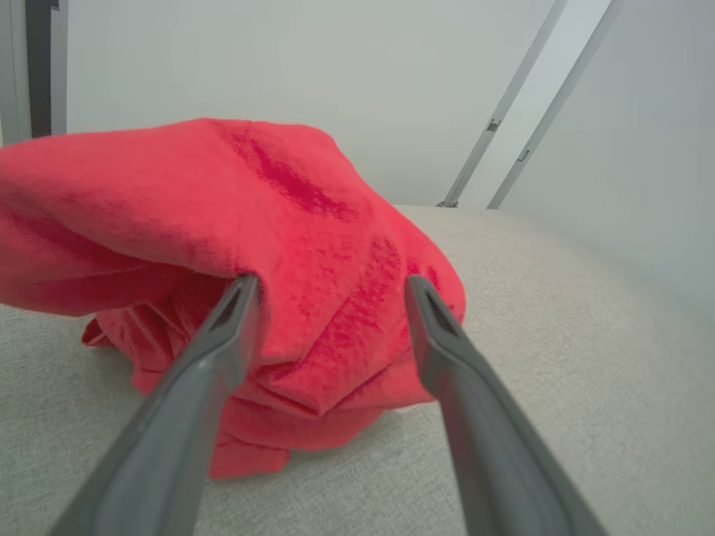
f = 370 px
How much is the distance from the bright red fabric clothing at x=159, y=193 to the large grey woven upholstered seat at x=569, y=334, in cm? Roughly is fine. 42cm
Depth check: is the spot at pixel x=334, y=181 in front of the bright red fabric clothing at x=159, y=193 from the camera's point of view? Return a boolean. false
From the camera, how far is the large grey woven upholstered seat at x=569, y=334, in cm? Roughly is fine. 40cm
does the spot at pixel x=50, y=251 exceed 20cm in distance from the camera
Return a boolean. false
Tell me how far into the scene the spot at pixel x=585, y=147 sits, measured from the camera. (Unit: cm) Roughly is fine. 92cm
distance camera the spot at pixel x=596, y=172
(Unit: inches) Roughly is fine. 35in
